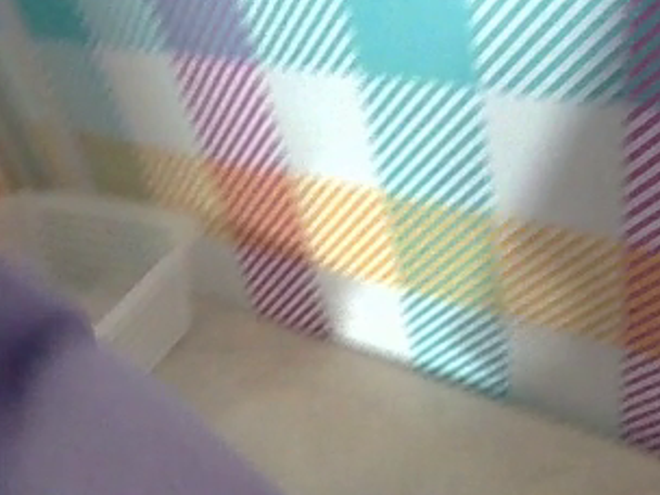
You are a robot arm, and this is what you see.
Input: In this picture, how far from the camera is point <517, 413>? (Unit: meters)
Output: 0.624
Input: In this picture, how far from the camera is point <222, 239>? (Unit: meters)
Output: 0.758
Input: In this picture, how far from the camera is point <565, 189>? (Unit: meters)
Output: 0.506
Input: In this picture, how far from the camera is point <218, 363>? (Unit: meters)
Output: 0.745
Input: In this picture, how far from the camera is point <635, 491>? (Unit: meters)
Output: 0.545
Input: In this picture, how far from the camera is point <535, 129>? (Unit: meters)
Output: 0.495
